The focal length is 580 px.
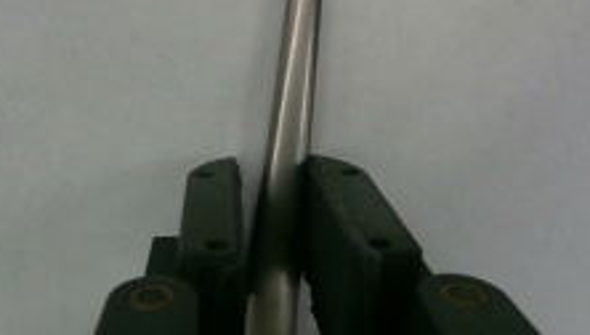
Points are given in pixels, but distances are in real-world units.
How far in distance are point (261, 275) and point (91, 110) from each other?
4.4 centimetres

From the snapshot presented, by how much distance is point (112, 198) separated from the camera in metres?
0.105

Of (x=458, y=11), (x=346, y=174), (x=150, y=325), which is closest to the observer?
(x=150, y=325)

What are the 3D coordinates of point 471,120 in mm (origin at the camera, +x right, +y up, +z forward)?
(33, 9, 113)

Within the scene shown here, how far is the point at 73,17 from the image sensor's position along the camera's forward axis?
102mm

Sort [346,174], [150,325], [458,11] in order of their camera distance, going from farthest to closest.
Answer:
[458,11] → [346,174] → [150,325]

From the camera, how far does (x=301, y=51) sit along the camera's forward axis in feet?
0.351

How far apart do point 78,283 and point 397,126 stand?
0.067m

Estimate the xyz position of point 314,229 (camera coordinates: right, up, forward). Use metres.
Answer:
(0.003, -0.009, 0.089)

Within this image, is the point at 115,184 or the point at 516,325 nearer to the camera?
the point at 516,325

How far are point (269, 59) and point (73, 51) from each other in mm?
36

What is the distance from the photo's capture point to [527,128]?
0.115m

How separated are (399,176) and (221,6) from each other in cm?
4.6

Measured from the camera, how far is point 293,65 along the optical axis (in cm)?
10.7

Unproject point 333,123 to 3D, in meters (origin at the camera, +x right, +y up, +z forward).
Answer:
(0.007, 0.008, 0.109)

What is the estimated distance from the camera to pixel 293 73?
0.107 metres

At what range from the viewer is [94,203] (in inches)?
4.14

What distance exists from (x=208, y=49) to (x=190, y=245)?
0.152 ft

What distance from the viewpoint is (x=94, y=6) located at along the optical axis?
0.336 feet

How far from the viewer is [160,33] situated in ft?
0.343

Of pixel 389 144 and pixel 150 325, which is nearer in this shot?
pixel 150 325

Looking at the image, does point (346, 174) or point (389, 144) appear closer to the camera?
point (346, 174)

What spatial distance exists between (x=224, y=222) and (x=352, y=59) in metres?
0.047
